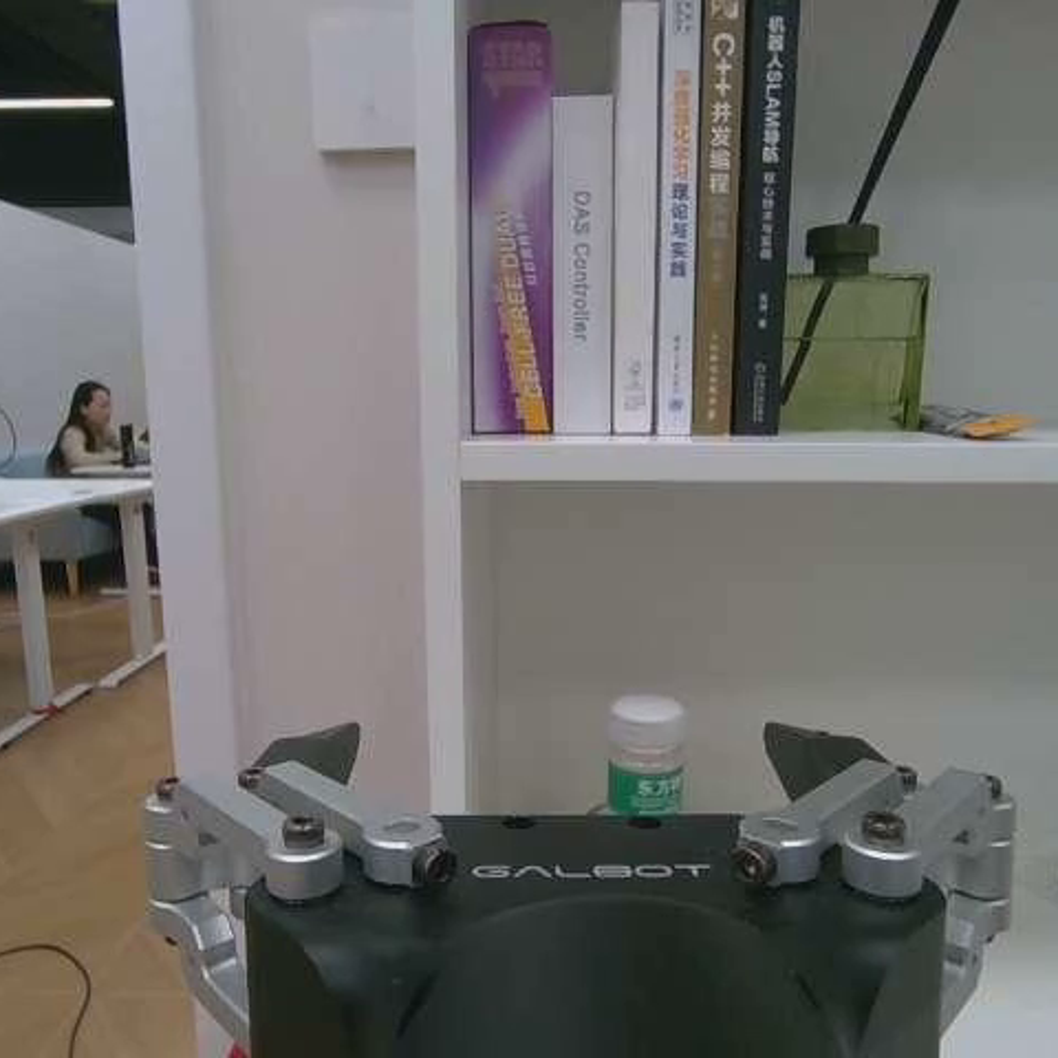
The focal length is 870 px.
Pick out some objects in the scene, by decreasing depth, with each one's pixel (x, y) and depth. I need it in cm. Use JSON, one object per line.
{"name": "green glass bottle", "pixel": [862, 362], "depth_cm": 50.0}
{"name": "brown book", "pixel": [717, 400], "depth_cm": 44.7}
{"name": "white capped bottle", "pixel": [646, 732], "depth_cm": 44.7}
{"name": "white book", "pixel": [686, 241], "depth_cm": 43.4}
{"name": "white book", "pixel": [583, 126], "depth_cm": 43.1}
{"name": "white book", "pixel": [627, 177], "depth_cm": 43.0}
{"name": "purple book", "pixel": [510, 65], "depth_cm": 42.8}
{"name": "black book", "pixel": [752, 150], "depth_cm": 42.5}

